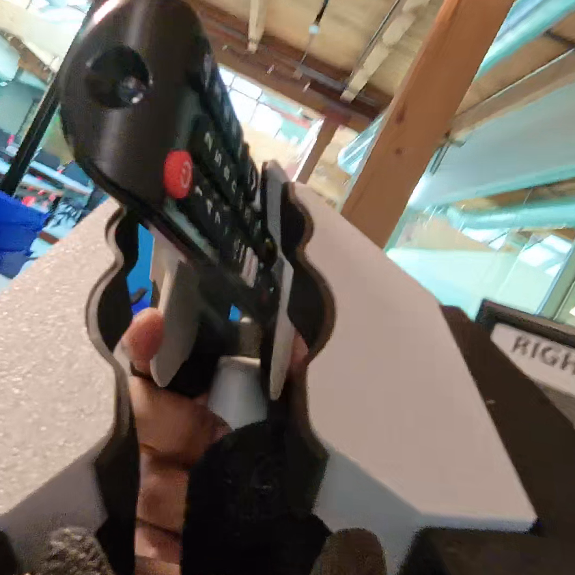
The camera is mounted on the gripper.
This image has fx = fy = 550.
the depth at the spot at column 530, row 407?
about 82 millimeters

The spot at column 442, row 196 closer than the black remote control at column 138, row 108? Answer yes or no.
no

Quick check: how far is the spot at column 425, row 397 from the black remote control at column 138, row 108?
about 65 millimeters

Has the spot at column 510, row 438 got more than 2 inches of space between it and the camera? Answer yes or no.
yes

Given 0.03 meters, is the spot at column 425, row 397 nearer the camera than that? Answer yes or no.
no

